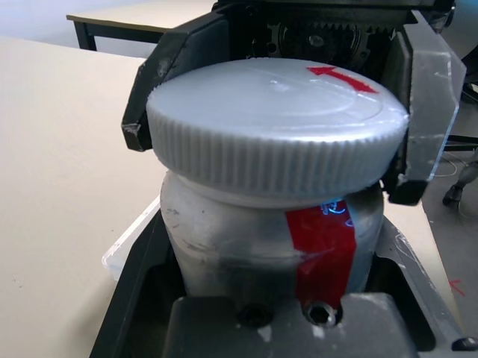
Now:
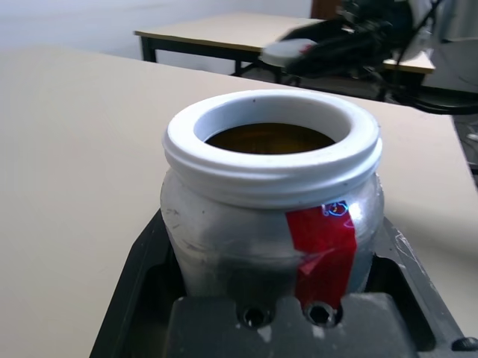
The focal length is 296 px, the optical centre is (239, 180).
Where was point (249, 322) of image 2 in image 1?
on the gripper
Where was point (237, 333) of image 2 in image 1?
on the gripper
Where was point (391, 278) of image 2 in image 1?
on the gripper
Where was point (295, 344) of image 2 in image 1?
on the gripper
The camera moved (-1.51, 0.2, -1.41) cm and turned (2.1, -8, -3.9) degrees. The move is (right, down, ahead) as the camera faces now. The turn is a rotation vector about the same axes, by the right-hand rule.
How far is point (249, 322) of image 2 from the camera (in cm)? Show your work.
Match in image 1: it moves with the camera, so can't triangulate
Depth by eye ≈ 6.1 cm
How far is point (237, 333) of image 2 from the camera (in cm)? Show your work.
Match in image 1: it moves with the camera, so can't triangulate
Depth by eye ≈ 5.6 cm
